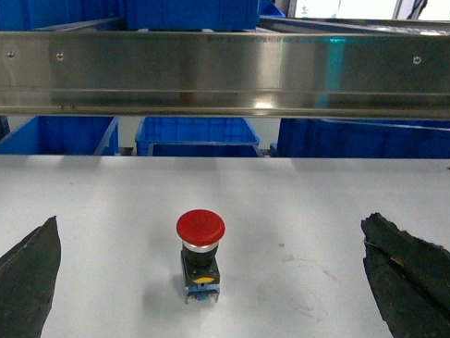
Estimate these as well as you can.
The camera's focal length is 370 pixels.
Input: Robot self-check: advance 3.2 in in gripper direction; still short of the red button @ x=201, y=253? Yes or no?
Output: yes
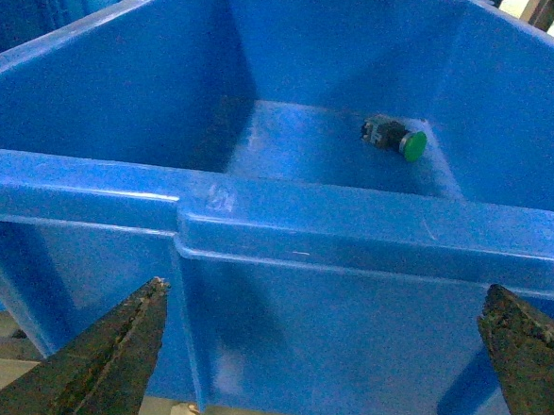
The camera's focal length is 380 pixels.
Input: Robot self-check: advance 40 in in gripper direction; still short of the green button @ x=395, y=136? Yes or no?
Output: no
